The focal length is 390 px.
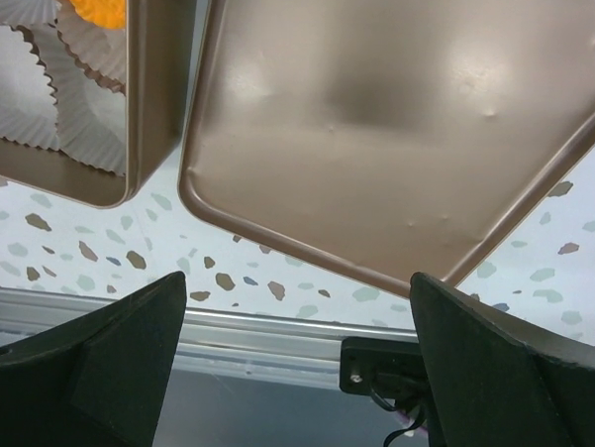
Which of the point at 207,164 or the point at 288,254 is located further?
the point at 288,254

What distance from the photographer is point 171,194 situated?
10.05 inches

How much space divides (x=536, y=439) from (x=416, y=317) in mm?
71

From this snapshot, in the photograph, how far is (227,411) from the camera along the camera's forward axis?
0.416 meters

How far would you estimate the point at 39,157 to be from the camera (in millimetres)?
211

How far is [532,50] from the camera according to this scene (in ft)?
0.563

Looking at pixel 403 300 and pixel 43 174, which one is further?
pixel 403 300

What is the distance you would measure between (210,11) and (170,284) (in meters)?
0.131

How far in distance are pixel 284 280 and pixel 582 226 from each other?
190 millimetres

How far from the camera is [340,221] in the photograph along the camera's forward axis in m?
0.245

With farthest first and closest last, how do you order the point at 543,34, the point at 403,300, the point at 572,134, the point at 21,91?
1. the point at 403,300
2. the point at 21,91
3. the point at 572,134
4. the point at 543,34

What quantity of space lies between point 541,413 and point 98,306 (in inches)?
14.10

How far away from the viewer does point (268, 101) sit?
0.207m

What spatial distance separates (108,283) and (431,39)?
0.296 metres

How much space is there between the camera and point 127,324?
99 millimetres

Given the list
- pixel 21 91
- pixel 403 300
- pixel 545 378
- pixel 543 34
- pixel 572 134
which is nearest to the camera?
pixel 545 378

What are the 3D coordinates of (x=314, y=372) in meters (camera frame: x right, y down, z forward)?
(0.015, 0.132, 0.343)

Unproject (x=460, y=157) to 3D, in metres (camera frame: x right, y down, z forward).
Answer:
(0.087, -0.035, 0.207)

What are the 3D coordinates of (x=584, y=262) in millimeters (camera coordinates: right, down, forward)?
(176, 24, 234)

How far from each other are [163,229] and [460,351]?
22.4cm

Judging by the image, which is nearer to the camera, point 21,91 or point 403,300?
point 21,91

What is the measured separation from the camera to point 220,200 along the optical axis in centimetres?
25.1

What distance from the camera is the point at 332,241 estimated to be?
25.6cm
